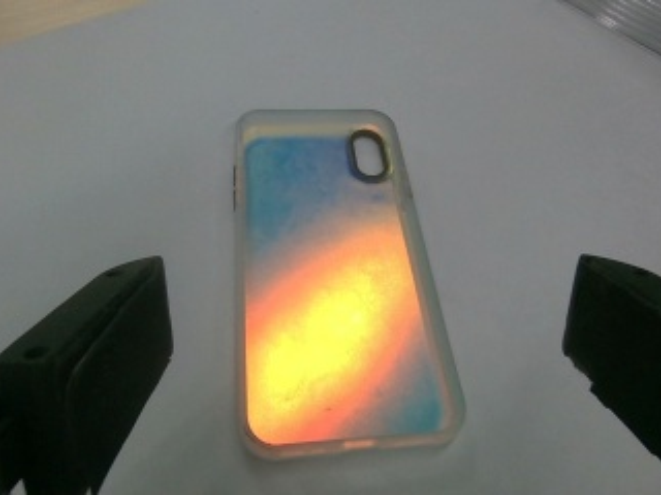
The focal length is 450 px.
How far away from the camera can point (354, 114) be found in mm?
225

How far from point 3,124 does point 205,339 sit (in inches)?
5.38

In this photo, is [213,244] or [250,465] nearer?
[250,465]

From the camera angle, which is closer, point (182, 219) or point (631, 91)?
point (182, 219)

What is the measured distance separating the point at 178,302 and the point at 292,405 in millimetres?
56

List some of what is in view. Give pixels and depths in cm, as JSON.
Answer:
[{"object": "flat blue-and-orange phone case", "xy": [337, 287], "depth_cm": 17.4}]

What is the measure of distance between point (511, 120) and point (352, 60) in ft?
0.300

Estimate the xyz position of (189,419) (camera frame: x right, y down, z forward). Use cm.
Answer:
(-4.6, 5.6, 14.4)

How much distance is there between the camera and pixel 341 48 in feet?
0.824

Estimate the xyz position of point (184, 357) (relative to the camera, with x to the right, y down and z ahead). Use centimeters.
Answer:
(-5.0, 3.8, 15.3)

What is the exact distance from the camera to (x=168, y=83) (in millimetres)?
219

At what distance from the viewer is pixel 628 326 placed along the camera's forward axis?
76 millimetres

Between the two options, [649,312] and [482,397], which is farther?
[482,397]

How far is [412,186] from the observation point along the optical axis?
0.206 meters

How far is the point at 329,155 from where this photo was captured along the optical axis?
208 mm

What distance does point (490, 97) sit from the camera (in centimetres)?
24.7

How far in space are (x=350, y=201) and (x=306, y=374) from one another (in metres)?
0.078

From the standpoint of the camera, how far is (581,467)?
15.3cm
